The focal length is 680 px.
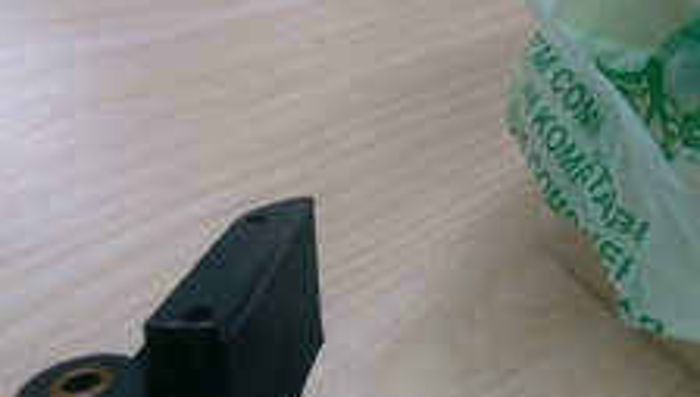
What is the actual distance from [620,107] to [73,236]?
217mm

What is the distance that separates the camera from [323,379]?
0.806 feet

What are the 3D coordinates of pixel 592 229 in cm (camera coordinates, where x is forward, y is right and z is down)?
(17.9, 6.6, 0.9)

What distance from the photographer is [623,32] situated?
20.5cm

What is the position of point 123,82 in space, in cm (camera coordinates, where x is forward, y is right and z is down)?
(34.7, -10.7, -5.6)

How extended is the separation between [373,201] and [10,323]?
142 millimetres

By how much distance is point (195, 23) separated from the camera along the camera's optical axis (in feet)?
1.263

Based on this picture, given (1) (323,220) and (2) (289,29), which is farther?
(2) (289,29)

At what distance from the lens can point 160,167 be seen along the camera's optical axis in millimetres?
310

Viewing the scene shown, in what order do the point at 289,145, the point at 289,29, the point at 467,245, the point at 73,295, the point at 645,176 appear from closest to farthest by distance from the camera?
1. the point at 645,176
2. the point at 73,295
3. the point at 467,245
4. the point at 289,145
5. the point at 289,29

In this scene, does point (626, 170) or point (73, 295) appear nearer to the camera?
point (626, 170)

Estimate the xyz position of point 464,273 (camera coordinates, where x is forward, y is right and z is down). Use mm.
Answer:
(281, 48, 32)

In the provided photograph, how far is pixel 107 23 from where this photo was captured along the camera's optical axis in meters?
0.378

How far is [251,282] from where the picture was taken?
8.1 cm

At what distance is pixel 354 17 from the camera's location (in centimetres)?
40.3

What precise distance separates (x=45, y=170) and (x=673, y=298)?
25.5 cm

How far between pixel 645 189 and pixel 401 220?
6.34 inches

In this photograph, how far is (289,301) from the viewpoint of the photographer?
3.56 inches

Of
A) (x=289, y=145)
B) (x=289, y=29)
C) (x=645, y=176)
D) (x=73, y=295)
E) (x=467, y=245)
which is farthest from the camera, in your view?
(x=289, y=29)

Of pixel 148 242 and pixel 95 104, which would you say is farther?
pixel 95 104

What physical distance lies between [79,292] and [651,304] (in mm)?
201

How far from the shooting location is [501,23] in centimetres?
41.3

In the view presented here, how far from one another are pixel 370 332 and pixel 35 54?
0.724 ft
